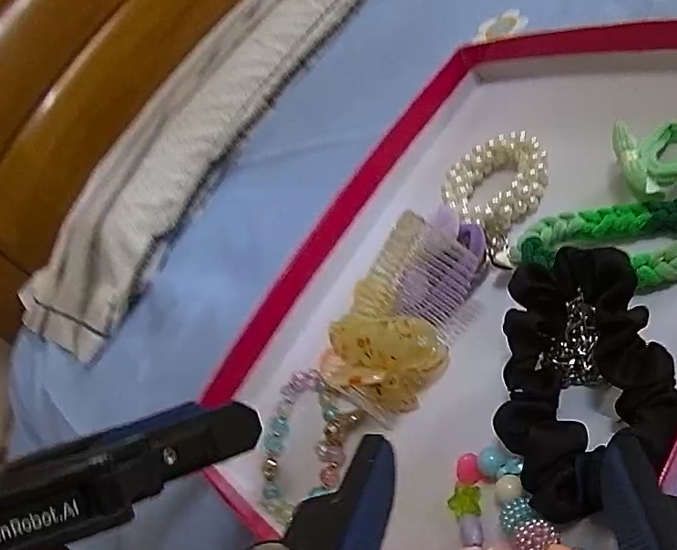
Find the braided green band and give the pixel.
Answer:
(618,234)

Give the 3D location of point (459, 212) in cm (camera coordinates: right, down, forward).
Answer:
(5.4, -2.8, 24.7)

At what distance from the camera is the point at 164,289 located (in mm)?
482

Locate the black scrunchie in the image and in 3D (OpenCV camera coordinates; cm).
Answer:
(580,372), at (7.6, 3.1, 16.4)

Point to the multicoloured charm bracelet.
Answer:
(517, 545)

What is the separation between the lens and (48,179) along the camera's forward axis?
83.1 centimetres

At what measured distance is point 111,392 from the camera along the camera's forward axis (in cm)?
43.7

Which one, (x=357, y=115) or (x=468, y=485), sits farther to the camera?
(x=357, y=115)

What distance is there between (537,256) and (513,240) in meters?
0.033

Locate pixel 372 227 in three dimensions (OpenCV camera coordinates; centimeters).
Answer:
(1.9, -2.7, 31.3)

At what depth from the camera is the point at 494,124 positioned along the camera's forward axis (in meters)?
0.302

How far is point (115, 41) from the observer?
2.822 ft

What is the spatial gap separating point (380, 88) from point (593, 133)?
0.223 m

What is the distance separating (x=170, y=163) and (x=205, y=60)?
262 millimetres

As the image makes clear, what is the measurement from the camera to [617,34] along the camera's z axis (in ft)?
0.814

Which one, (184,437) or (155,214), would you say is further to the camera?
(155,214)

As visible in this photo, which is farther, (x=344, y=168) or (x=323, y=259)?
(x=344, y=168)

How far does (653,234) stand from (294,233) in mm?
240

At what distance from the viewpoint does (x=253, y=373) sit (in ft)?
0.937

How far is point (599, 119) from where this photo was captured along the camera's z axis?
24.8 centimetres

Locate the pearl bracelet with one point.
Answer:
(498, 171)

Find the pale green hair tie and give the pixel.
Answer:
[662, 147]
